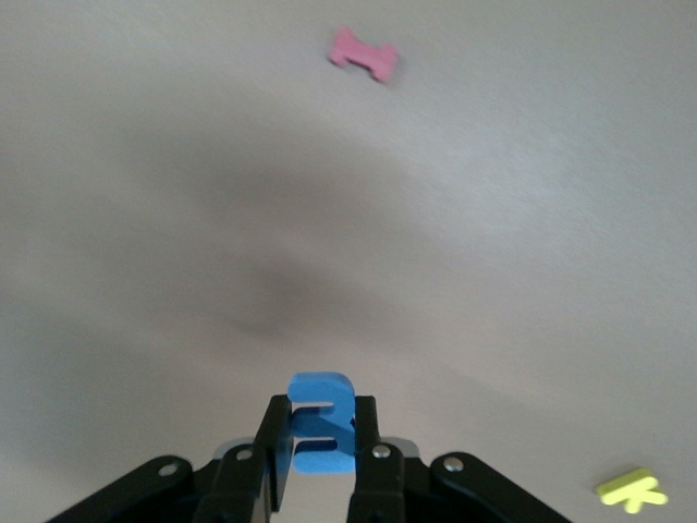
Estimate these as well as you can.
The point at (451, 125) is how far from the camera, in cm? 22.0 cm
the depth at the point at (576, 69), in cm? 21.0 cm
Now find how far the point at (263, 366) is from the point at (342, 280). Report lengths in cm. 7.5 cm
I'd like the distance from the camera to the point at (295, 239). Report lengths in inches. 9.5 in
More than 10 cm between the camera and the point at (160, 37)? Yes
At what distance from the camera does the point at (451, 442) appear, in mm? 265 mm
